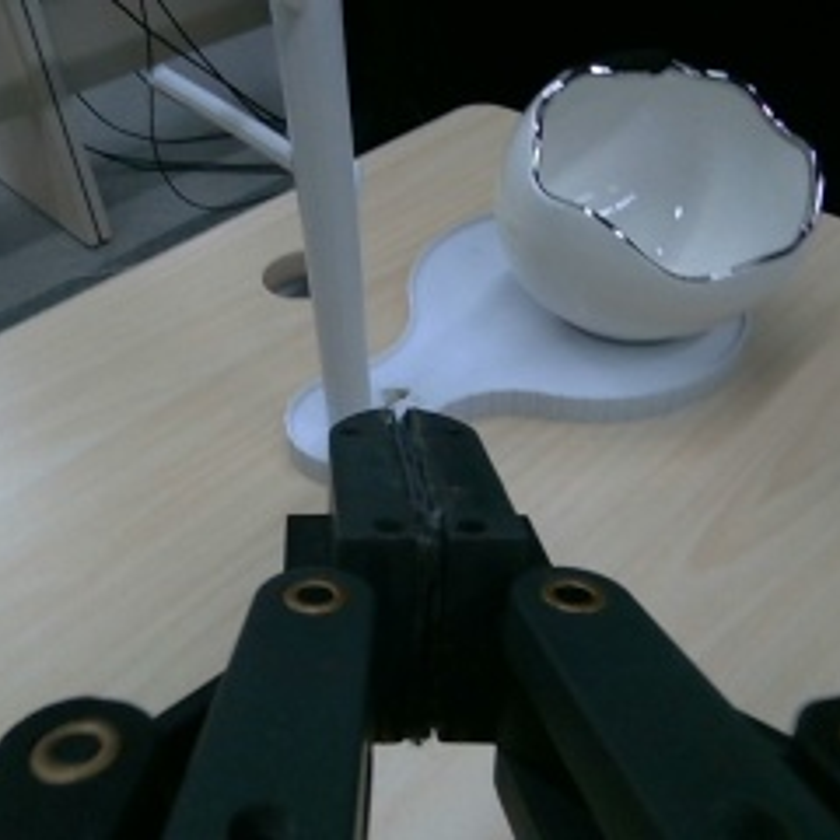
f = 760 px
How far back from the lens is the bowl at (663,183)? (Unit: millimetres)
approximately 374 mm
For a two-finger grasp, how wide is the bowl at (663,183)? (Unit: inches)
approximately 5.0 in
